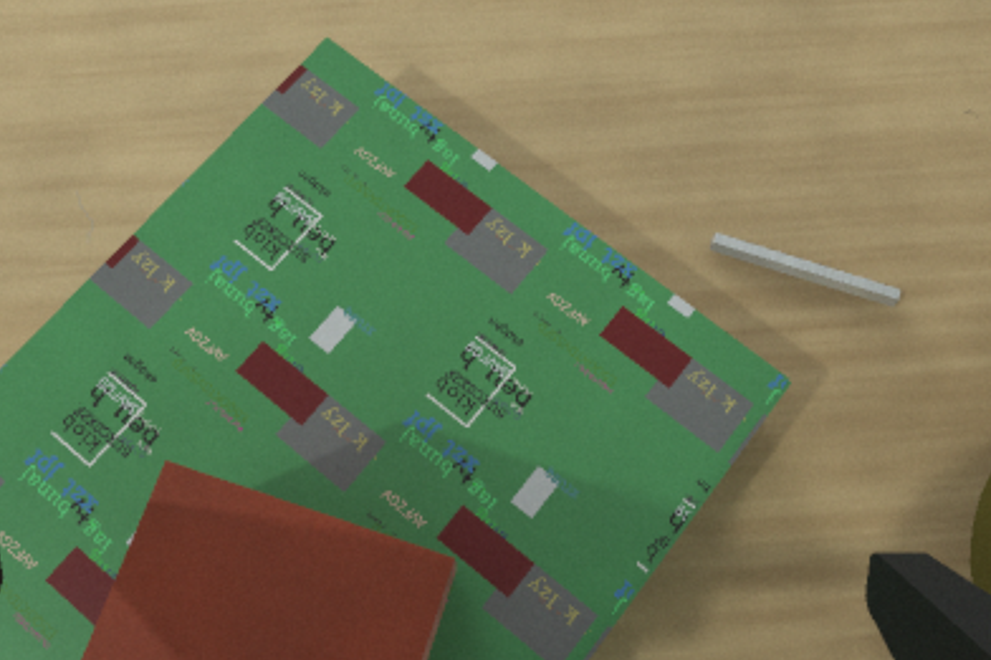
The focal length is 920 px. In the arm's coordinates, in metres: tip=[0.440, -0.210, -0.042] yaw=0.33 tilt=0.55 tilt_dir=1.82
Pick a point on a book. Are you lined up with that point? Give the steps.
Book: at (340, 390)
Where the gripper would land: (432, 571)
Error right in the picture ≈ -0.022 m
Error up in the picture ≈ 0.036 m
Picture right, in the arm's axes = (cos(yaw), sin(yaw)) = (cos(0.33), sin(0.33)) = (0.946, 0.324)
Picture up, in the arm's axes = (-sin(yaw), cos(yaw)) = (-0.324, 0.946)
Move = error right * picture right + error up * picture up = -0.022 * (0.946, 0.324) + 0.036 * (-0.324, 0.946) = (-0.032, 0.027) m
New position = tip + move = (0.440, -0.210) + (-0.032, 0.027) = (0.408, -0.183) m
Distance to move = sqrt((-0.032)^2 + 0.027^2) = 0.042 m
Lined up (within 0.02 m)? 0.042 >= 0.02, so no
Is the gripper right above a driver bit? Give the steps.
Driver bit: at (805, 269)
Where the gripper would land: (432, 571)
Error right in the picture ≈ 0.084 m
Error up in the picture ≈ 0.072 m
Picture right, in the arm's axes = (cos(yaw), sin(yaw)) = (cos(0.33), sin(0.33)) = (0.946, 0.324)
Picture up, in the arm's axes = (-sin(yaw), cos(yaw)) = (-0.324, 0.946)
Move = error right * picture right + error up * picture up = 0.084 * (0.946, 0.324) + 0.072 * (-0.324, 0.946) = (0.056, 0.095) m
New position = tip + move = (0.440, -0.210) + (0.056, 0.095) = (0.496, -0.115) m
Distance to move = sqrt(0.056^2 + 0.095^2) = 0.110 m
Lined up (within 0.02 m)? 0.110 >= 0.02, so no
